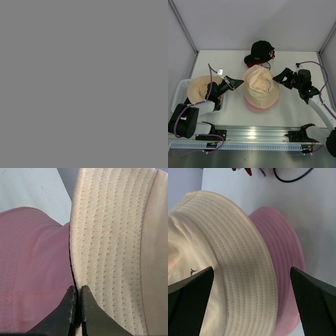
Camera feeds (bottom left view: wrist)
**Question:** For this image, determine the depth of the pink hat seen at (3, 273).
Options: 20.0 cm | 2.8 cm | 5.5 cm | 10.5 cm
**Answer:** 20.0 cm

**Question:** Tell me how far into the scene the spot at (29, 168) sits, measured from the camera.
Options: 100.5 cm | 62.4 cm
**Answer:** 62.4 cm

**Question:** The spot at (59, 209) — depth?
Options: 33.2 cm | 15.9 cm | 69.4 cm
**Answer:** 69.4 cm

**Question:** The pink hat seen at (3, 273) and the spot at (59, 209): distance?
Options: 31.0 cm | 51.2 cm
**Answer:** 51.2 cm

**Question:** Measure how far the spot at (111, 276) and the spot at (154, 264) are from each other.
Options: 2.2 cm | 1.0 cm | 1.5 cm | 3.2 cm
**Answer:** 3.2 cm

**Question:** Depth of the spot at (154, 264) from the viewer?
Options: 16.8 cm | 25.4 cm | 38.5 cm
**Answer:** 16.8 cm

